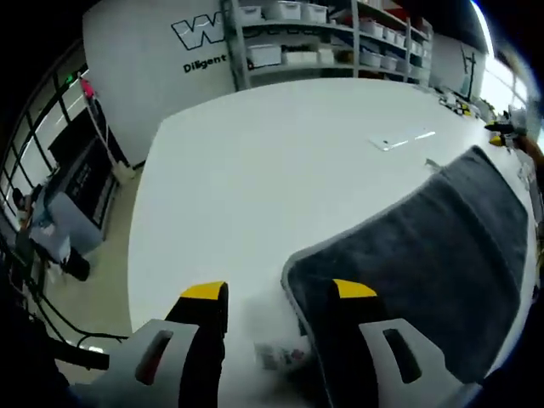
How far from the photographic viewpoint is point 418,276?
5.03 inches

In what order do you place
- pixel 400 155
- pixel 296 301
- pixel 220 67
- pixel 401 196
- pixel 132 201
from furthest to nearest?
pixel 220 67, pixel 132 201, pixel 400 155, pixel 401 196, pixel 296 301

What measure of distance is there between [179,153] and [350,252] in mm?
369

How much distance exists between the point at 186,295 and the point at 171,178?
265 mm

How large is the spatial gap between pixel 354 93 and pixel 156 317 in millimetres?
778

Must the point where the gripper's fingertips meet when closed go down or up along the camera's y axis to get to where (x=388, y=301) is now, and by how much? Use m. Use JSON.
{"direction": "down", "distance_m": 0.037}

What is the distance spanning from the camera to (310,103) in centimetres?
45.6

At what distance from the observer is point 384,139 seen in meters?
0.30

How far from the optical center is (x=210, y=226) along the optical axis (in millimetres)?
208

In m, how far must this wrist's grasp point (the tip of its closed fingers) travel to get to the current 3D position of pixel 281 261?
0.05

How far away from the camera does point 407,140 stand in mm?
301

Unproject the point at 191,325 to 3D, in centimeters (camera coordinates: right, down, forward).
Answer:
(-3.7, 5.4, 6.0)

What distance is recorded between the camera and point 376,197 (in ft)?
0.69

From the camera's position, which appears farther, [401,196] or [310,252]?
[401,196]

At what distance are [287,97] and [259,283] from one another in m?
0.55

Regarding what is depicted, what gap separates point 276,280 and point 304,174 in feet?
0.50

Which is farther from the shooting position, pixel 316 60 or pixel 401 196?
pixel 316 60

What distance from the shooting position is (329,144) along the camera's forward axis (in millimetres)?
298

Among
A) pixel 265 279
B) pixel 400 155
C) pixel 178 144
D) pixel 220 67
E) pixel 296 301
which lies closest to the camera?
pixel 296 301

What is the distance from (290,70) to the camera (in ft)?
6.54

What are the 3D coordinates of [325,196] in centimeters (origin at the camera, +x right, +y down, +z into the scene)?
(6.4, -0.9, 22.0)

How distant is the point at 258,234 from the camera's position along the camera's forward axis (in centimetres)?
19.5

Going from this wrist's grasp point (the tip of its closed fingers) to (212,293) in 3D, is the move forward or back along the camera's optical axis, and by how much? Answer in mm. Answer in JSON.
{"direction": "back", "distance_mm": 36}

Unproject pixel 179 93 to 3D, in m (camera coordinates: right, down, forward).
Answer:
(-1.153, -1.328, 1.660)

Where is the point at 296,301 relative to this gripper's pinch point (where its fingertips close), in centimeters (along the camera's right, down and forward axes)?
(2.0, 3.1, 1.0)

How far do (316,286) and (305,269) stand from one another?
19mm
